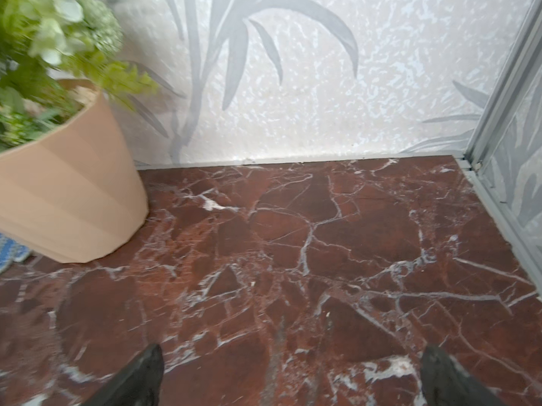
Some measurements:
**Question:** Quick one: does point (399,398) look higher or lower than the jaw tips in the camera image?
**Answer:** lower

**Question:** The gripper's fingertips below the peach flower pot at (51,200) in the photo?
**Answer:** yes

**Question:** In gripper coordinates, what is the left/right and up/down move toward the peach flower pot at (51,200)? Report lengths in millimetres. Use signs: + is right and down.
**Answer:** -270, 34

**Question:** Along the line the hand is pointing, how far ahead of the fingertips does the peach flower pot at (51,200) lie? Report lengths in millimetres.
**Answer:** 196

